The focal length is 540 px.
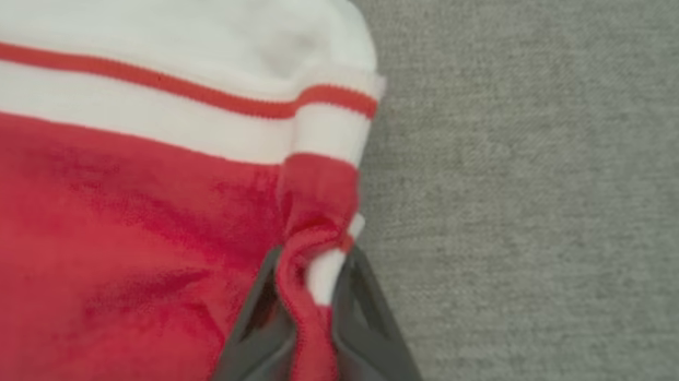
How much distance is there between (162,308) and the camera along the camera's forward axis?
0.10 meters

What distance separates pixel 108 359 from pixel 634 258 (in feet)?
0.31

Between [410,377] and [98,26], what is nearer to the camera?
[410,377]

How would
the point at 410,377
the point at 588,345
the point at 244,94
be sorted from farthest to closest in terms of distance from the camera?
the point at 244,94 → the point at 588,345 → the point at 410,377

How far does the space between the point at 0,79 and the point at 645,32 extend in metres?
0.15

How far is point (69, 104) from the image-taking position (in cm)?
12.0

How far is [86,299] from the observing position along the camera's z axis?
9.6cm

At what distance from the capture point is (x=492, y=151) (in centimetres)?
11.3

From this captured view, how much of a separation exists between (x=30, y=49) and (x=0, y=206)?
0.145ft

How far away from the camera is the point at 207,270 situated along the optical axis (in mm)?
100

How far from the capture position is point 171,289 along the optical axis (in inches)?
3.89

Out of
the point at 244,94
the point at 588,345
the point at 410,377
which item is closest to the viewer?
the point at 410,377

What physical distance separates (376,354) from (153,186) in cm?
6.0

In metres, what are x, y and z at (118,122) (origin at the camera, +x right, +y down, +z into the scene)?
(-0.049, -0.015, 0.117)

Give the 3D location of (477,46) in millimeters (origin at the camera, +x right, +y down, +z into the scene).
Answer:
(32, -33, 130)

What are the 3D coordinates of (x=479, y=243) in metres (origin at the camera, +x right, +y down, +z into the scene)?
(0.026, 0.010, 0.102)

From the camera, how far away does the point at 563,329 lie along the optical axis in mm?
93

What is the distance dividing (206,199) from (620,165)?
82mm

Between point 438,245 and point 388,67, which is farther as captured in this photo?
point 388,67

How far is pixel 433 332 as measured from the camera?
0.305 feet

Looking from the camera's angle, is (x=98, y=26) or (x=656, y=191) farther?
(x=98, y=26)

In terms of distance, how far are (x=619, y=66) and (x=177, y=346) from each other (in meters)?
0.11

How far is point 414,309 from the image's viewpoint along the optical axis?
95 mm
